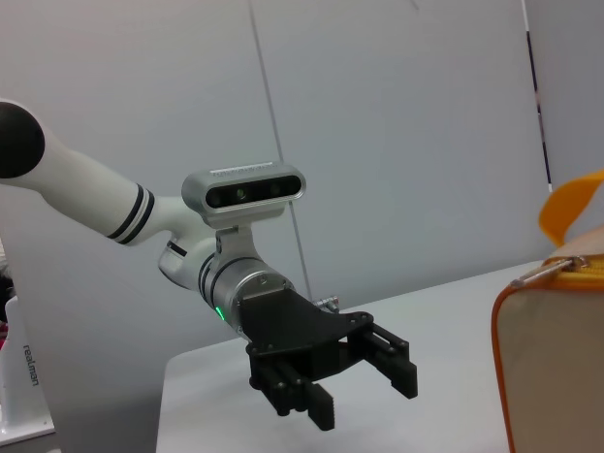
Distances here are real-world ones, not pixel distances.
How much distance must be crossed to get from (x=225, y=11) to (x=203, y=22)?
3.5 centimetres

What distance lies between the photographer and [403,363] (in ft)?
1.350

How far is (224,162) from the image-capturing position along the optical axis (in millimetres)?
849

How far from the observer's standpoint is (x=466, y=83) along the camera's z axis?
89.5 centimetres

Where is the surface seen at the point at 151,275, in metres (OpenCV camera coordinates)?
(-0.217, 0.072, 0.853)

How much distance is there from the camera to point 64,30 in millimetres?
790

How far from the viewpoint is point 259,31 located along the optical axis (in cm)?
83.1

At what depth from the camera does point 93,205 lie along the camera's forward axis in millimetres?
561

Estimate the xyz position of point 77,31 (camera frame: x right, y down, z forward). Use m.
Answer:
(-0.299, -0.259, 0.792)

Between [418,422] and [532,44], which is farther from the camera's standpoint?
[532,44]

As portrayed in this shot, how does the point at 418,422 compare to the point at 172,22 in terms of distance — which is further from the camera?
the point at 172,22

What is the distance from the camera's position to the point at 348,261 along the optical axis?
0.902 metres

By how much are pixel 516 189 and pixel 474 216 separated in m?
0.078

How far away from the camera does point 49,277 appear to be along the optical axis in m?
0.833

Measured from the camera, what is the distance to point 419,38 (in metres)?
0.876

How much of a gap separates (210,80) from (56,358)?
17.86 inches

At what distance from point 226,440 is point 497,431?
256mm

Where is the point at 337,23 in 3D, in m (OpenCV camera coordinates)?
(0.052, -0.292, 0.852)

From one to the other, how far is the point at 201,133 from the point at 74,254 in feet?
0.809

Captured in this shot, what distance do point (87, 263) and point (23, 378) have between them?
1.178 metres

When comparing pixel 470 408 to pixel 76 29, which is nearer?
pixel 470 408

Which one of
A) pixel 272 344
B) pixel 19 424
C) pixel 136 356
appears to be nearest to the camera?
pixel 272 344

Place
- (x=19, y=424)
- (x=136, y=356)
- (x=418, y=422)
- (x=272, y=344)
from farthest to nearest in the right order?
(x=19, y=424) > (x=136, y=356) > (x=418, y=422) > (x=272, y=344)
